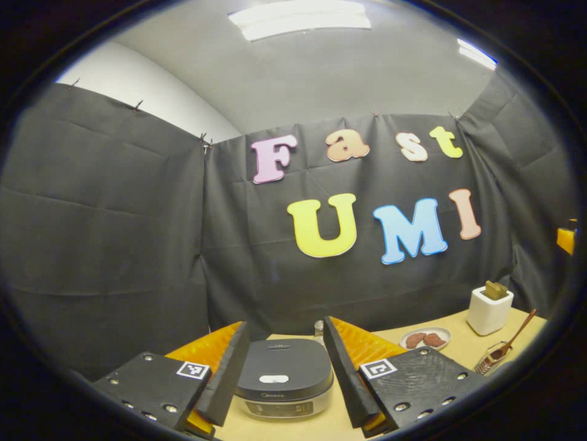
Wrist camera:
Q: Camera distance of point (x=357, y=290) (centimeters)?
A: 86.4 cm
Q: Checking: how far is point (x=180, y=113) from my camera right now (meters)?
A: 1.615 m
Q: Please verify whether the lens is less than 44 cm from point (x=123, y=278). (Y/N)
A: N
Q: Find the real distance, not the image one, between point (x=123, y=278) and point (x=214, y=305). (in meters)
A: 0.572 m
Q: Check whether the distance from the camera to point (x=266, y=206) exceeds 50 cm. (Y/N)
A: Y
